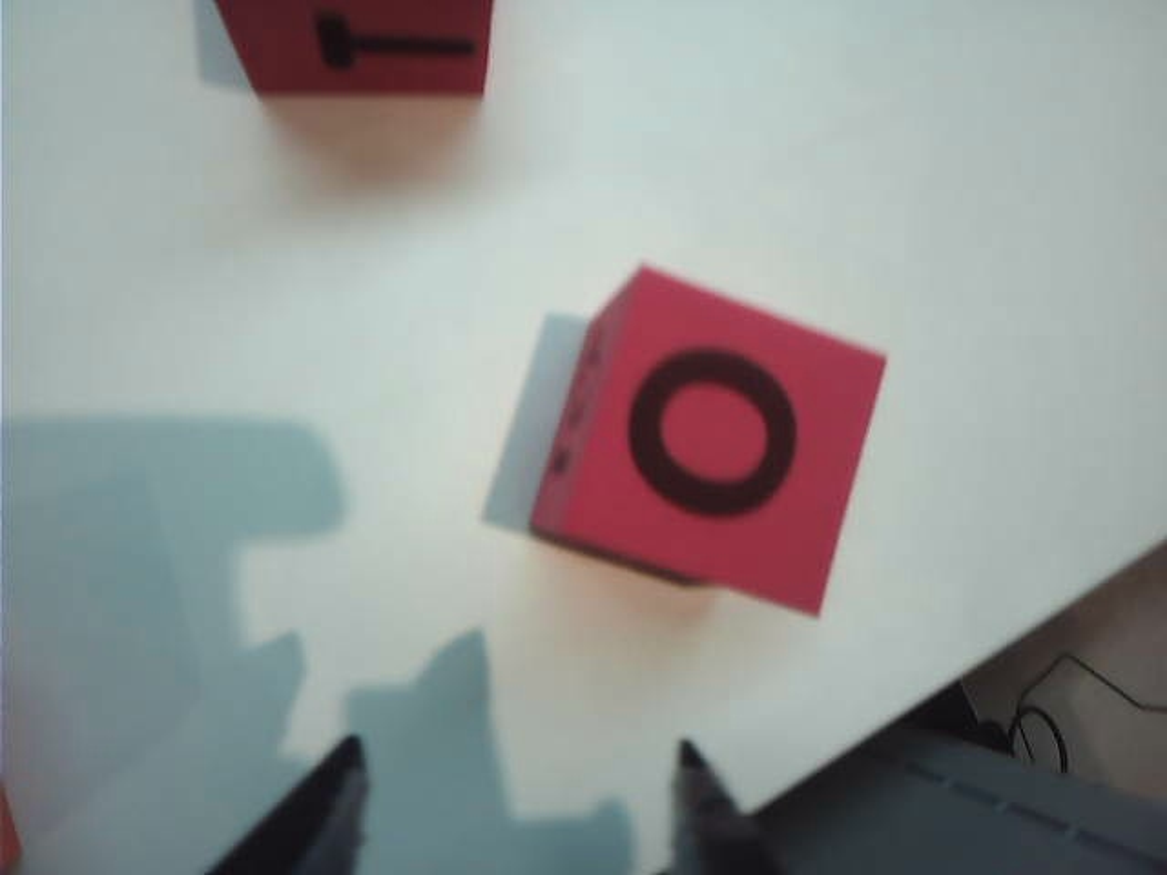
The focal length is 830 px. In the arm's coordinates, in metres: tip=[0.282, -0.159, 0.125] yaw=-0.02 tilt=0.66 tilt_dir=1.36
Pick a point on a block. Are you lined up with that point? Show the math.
Block: pixel (706, 447)
Spot straight below the gripper: (495, 661)
Gap right in the picture ≈ 0.034 m
Gap up in the picture ≈ 0.044 m
Picture right, in the arm's axes = (cos(yaw), sin(yaw)) = (cos(-0.02), sin(-0.02)) = (1.000, -0.020)
Picture up, in the arm's axes = (-sin(yaw), cos(yaw)) = (0.020, 1.000)
Move = gap right × picture right + gap up × picture up = 0.034 × (1.000, -0.020) + 0.044 × (0.020, 1.000) = (0.035, 0.043) m
Goal = tip + move = (0.282, -0.159) + (0.035, 0.043) = (0.317, -0.116) m
Length of the move = √(0.035² + 0.043²) = 0.055 m
Lined up (within 0.02 m)? 0.055 ≥ 0.02, so no
